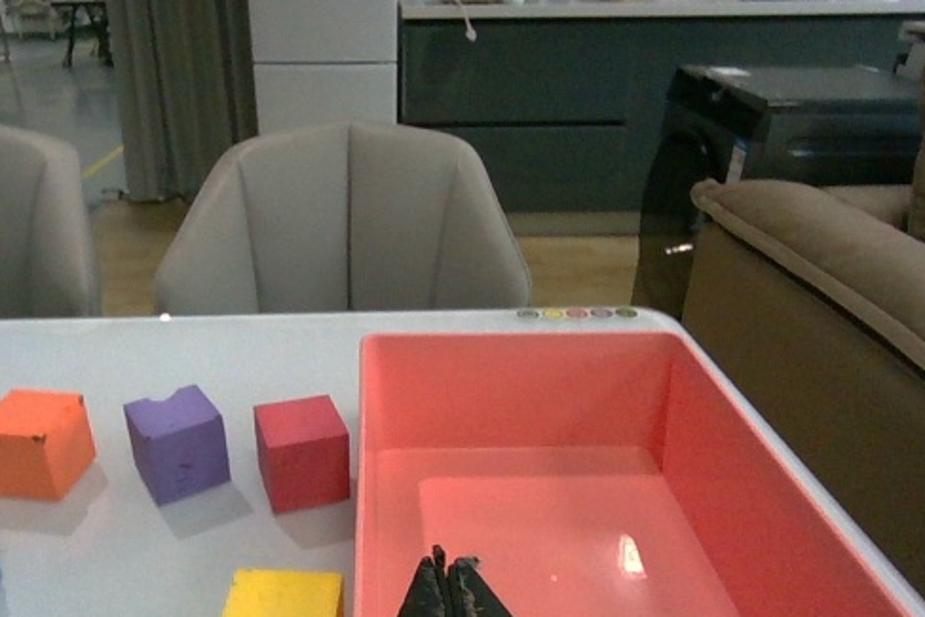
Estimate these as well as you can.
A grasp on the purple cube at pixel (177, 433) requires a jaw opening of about 6.8cm.
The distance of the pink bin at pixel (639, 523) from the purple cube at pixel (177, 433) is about 33.9cm.
